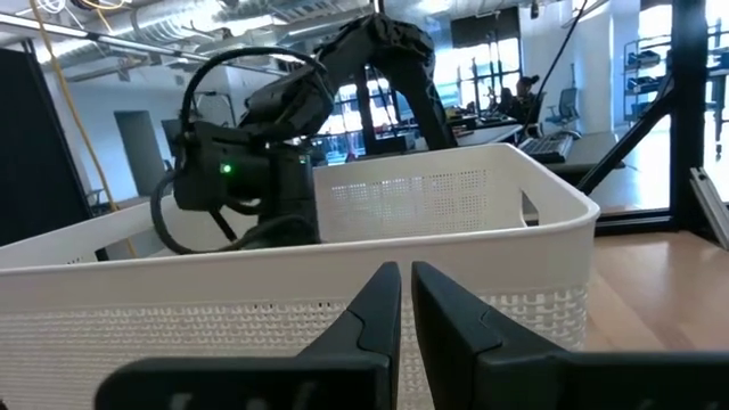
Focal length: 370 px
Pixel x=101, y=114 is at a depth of 4.62 m.
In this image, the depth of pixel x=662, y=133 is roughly 0.62 m.
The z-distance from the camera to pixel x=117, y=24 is 4.45 m.
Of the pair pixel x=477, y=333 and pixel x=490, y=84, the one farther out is pixel x=490, y=84.
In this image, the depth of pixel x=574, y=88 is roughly 4.85 m.
